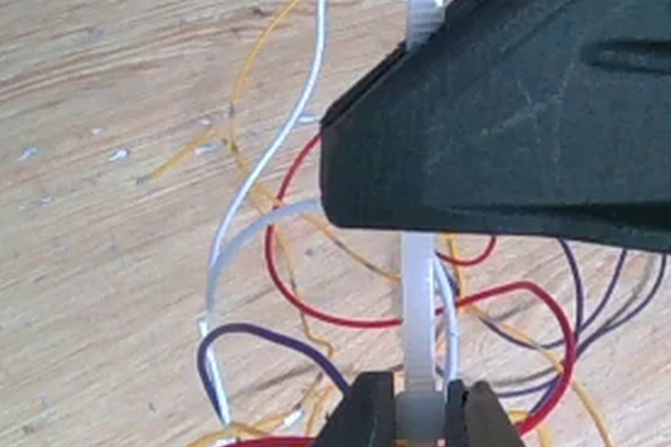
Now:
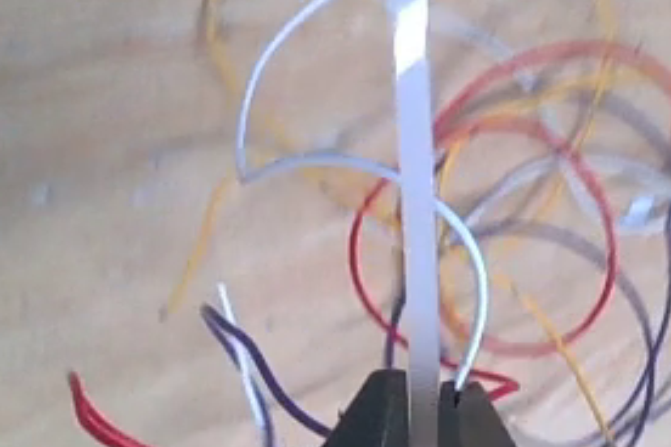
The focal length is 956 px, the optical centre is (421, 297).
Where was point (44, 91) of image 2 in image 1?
[119, 67]
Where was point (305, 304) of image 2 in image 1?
[338, 234]
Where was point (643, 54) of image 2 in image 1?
hidden
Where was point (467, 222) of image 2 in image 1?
hidden
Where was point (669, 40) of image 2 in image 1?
hidden
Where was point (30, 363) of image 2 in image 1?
[121, 289]
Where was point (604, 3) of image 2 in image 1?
out of view
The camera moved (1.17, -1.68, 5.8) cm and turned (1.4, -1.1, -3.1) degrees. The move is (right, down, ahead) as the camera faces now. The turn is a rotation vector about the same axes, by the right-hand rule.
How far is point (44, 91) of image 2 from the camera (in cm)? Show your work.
Match in image 1: (119, 67)
Lens distortion: small
Without the rotation = (119, 67) rotated by (-1.4, 1.1, 3.1) degrees = (153, 78)
Parallax in x = 153 − 44 = 109 px
Pixels from centre = 153 − 421 = -268 px
Depth = (focal length × move right − pixels from centre × move ahead) / parallax = (956 × 1.17 − (-268) × 5.8) / 109 = (1118.52 − (-1554.4)) / 109 = 2672.92 / 109 = 24.5 cm
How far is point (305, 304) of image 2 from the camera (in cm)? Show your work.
Match in image 1: (338, 234)
Lens distortion: small
Without the rotation = (338, 234) rotated by (-1.4, 1.1, 3.1) degrees = (359, 254)
Parallax in x = 359 − 305 = 54 px
Pixels from centre = 359 − 421 = -62 px
Depth = (focal length × move right − pixels from centre × move ahead) / parallax = (956 × 1.17 − (-62) × 5.8) / 54 = (1118.52 − (-359.6)) / 54 = 1478.12 / 54 = 27.4 cm
